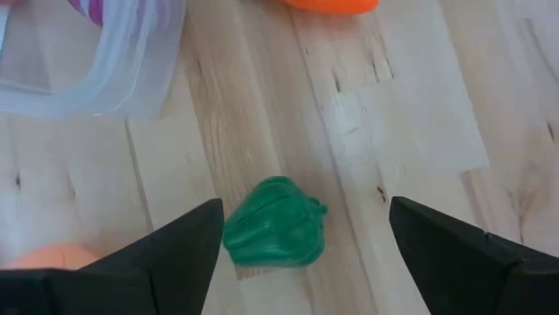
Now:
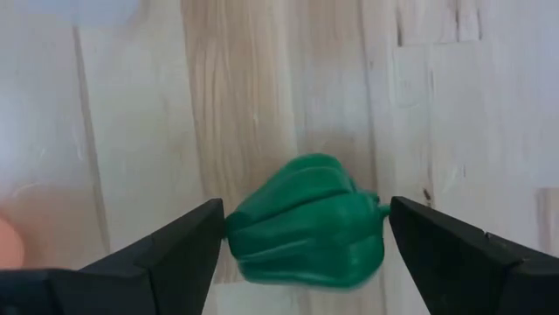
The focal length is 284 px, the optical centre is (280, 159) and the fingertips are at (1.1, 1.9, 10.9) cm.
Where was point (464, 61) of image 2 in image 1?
[385, 94]
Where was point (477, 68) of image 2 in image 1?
[395, 97]
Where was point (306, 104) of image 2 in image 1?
[282, 142]
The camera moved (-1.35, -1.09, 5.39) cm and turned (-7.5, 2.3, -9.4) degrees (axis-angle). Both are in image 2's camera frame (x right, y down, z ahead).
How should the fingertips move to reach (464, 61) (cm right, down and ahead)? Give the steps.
In image 1: (385, 94)
Lens distortion: small
Without the rotation = (385, 94) rotated by (7.5, -2.3, 9.4) degrees = (388, 73)
Parallax in x = 388 - 464 = -76 px
Pixels from centre = 388 - 280 = 108 px
Depth = (focal length * move right - pixels from centre * move ahead) / parallax = (284 * (-1.35) - 108 * 5.39) / (-76) = (-383.4 - 582.12) / (-76) = -965.52 / (-76) = 12.7 cm
Right of the camera = (x - centre x) * depth / focal length = (464 - 280) * 12.7 / 284 = 8.2 cm
Down from the camera = (y - centre y) * depth / focal length = (61 - 159) * 12.7 / 284 = -4.4 cm
From the fingertips = (right, down, depth) - fingertips = (8.2, -4.4, 12.7) - (1.1, 1.9, 10.9) = (7.1, -6.3, 1.8) cm
Would the fingertips close on that exact spot? no
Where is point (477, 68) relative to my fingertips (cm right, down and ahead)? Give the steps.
In image 1: (395, 97)
Lens distortion: small
Without the rotation = (395, 97) rotated by (7.5, -2.3, 9.4) degrees = (397, 78)
Parallax in x = 397 - 477 = -80 px
Pixels from centre = 397 - 280 = 117 px
Depth = (focal length * move right - pixels from centre * move ahead) / parallax = (284 * (-1.35) - 117 * 5.39) / (-80) = (-383.4 - 630.63) / (-80) = -1014.03 / (-80) = 12.7 cm
Right of the camera = (x - centre x) * depth / focal length = (477 - 280) * 12.7 / 284 = 8.8 cm
Down from the camera = (y - centre y) * depth / focal length = (68 - 159) * 12.7 / 284 = -4.1 cm
From the fingertips = (right, down, depth) - fingertips = (8.8, -4.1, 12.7) - (1.1, 1.9, 10.9) = (7.7, -6.0, 1.8) cm
Would the fingertips close on that exact spot? no
